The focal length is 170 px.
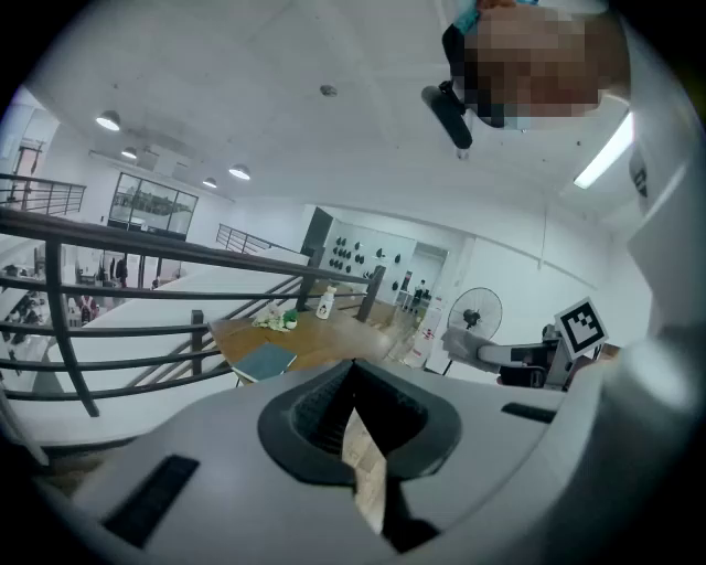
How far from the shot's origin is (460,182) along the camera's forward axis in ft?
7.072

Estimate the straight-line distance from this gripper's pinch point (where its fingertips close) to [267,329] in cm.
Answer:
74.9

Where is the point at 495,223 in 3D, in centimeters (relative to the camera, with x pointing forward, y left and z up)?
(193.0, -213.3, 83.0)

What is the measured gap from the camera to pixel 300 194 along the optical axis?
11.338 ft

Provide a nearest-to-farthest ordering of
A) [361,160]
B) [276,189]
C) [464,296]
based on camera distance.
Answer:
[464,296], [361,160], [276,189]

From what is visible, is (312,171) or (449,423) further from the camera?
(312,171)

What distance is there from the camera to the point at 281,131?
98.96 inches

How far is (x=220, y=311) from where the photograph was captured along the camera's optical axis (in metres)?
1.976

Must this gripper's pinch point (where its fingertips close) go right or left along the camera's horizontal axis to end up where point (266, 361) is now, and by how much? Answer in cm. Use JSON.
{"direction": "left", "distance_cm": 29.6}

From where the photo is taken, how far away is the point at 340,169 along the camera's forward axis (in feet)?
9.882

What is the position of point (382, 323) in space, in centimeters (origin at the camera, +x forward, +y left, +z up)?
(378.1, -72.6, -103.8)

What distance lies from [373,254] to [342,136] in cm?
310.6

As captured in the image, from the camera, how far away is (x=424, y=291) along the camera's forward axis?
14.420 feet

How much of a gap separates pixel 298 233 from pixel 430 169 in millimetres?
3152

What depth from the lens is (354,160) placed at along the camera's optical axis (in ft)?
9.482

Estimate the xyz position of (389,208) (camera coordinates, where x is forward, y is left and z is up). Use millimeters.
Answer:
(2642, -654, 1211)

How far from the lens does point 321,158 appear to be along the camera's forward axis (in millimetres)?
3191

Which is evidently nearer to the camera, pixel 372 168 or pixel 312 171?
pixel 372 168

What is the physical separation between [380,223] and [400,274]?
1565mm

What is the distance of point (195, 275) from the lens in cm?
160.9

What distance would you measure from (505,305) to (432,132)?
287.5 centimetres

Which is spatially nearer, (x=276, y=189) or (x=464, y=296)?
(x=464, y=296)

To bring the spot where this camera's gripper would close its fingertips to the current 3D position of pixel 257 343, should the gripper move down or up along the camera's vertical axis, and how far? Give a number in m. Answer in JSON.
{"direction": "down", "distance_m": 0.201}

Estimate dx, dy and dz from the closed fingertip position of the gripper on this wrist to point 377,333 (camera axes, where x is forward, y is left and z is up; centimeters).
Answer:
(107.9, -18.9, -34.9)

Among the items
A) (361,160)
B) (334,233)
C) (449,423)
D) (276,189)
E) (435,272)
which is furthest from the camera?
(334,233)

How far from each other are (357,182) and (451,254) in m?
2.791

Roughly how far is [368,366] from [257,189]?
17.982 feet
